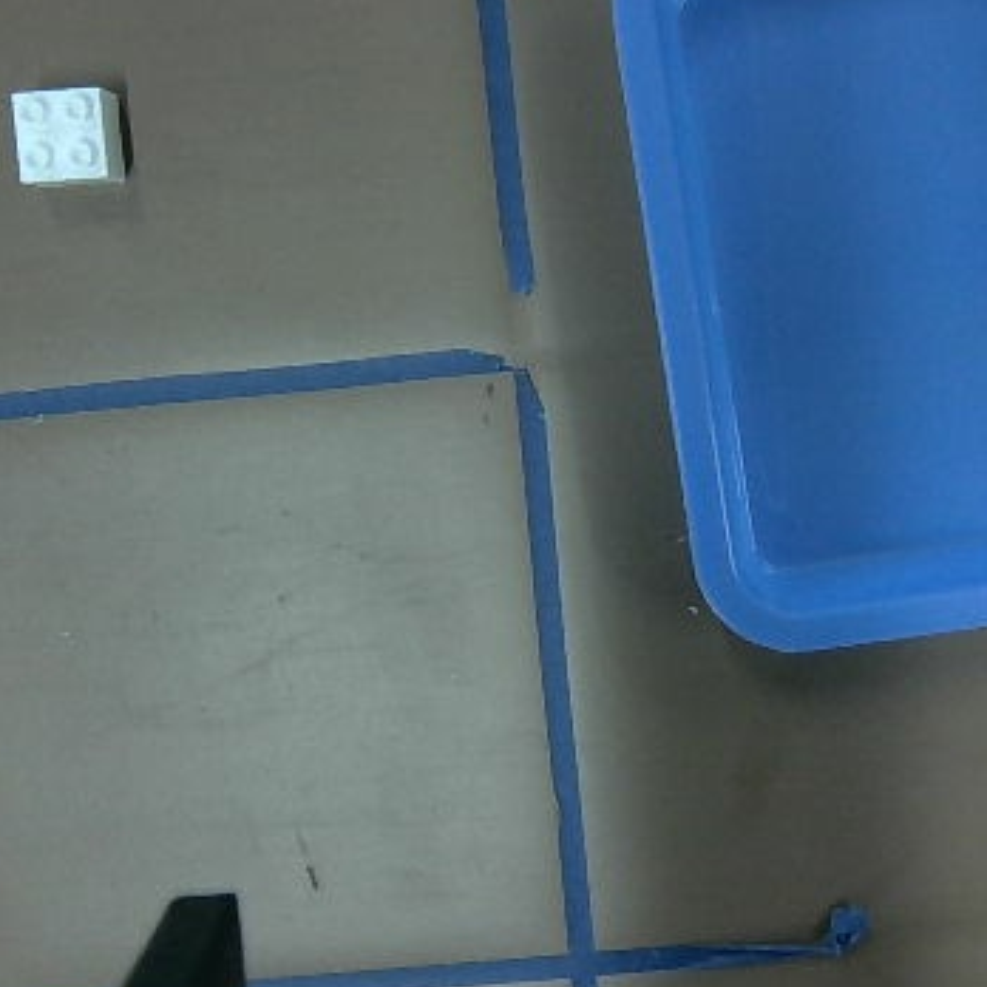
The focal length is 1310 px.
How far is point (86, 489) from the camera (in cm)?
50.1
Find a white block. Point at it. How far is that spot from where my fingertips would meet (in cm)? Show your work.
Where the fingertips would meet: at (650, 904), depth ≈ 16.0 cm
White block: at (66, 129), depth ≈ 47.5 cm
Forward = object depth − fingertip depth = 47.5 − 16.0 = 31.5 cm
Right of the fingertips ≈ -18.8 cm
Down from the fingertips ≈ -16.6 cm
Straight-line distance = √(forward² + right² + down²) = √(31.5² + (-18.8)² + (-16.6)²) = 40.3 cm
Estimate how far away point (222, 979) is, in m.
0.14
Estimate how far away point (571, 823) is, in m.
0.51
